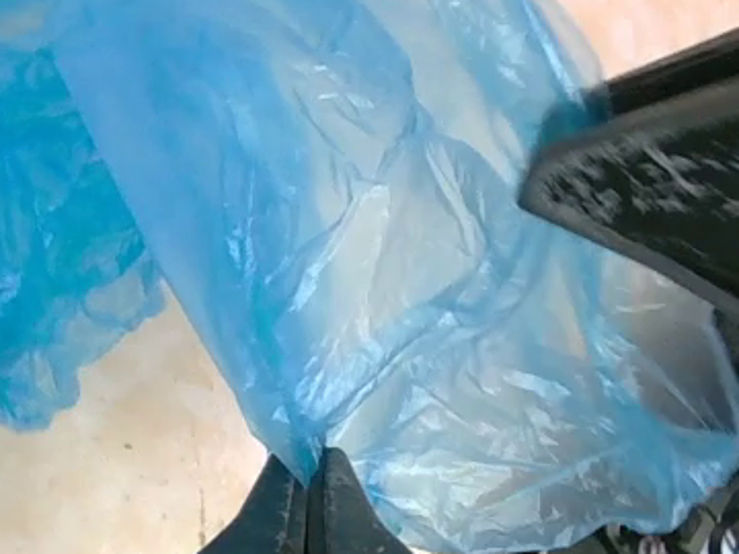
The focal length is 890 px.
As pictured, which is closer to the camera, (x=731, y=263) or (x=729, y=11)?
(x=731, y=263)

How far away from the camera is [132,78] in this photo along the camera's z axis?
6.89 inches

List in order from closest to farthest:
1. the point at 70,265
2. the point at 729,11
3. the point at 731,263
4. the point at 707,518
1. the point at 731,263
2. the point at 70,265
3. the point at 707,518
4. the point at 729,11

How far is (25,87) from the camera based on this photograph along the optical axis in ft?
0.76

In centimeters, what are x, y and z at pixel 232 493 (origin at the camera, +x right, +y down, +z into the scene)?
(-4.8, 7.6, 30.4)

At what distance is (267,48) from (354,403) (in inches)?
2.99

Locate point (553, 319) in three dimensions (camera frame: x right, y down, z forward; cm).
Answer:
(3.6, 0.9, 18.1)

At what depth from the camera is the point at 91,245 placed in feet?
0.81

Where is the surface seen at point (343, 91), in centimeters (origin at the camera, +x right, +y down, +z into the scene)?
(-0.6, -3.7, 18.1)

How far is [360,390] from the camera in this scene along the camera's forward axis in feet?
0.51

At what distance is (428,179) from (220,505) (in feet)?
0.55

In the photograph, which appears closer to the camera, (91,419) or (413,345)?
(413,345)

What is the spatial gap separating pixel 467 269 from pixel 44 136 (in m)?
0.12

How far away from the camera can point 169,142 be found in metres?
0.17

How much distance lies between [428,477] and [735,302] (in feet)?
0.20

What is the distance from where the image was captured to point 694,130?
0.490ft

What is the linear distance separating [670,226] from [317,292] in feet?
0.21

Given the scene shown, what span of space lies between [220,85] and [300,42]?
0.78 inches

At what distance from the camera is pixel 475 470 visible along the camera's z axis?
6.47 inches

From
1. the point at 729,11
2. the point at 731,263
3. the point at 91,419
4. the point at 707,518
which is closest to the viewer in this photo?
the point at 731,263

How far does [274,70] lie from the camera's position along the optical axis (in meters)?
0.18

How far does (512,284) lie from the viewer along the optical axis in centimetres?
17.9

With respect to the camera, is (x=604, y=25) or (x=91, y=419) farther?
(x=604, y=25)
